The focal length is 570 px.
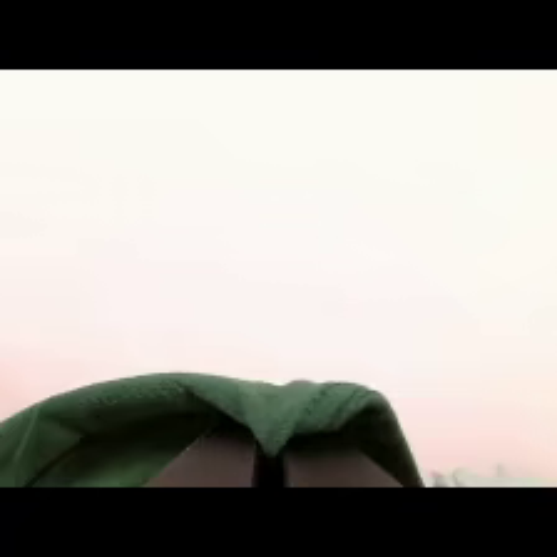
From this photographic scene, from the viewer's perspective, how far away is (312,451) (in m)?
0.12

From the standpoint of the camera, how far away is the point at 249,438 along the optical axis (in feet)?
0.41

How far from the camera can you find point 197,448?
0.12m

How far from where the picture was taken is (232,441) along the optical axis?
0.399 feet

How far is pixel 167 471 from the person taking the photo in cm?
10.9
